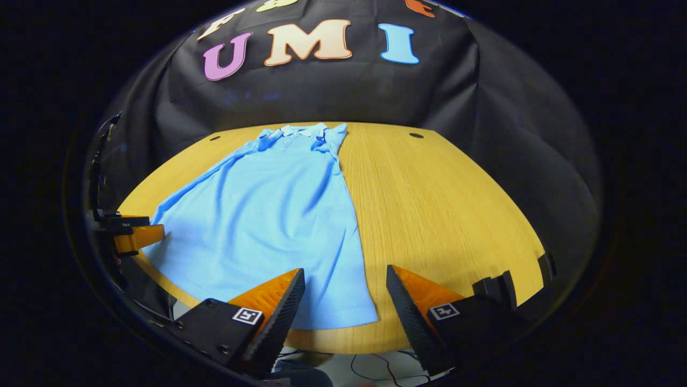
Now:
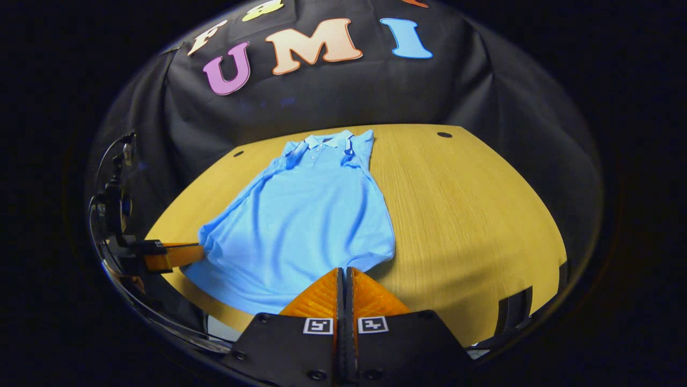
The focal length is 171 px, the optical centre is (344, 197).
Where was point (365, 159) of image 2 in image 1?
[335, 146]
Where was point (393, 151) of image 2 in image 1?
[364, 143]
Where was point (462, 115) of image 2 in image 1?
[437, 121]
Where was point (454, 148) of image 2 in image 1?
[424, 147]
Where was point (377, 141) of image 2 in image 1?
[349, 134]
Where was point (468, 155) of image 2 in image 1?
[437, 153]
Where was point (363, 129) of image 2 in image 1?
[337, 124]
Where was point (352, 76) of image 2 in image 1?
[336, 74]
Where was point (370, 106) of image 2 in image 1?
[348, 104]
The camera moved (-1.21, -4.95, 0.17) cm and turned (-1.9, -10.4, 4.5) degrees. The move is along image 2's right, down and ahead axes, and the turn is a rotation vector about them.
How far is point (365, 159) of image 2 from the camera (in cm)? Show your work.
In image 1: (335, 146)
Lens distortion: too large to triangulate
Depth by eye ~ 38.8 cm
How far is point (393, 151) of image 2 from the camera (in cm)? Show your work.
In image 1: (364, 143)
Lens distortion: too large to triangulate
Depth by eye ~ 42.0 cm
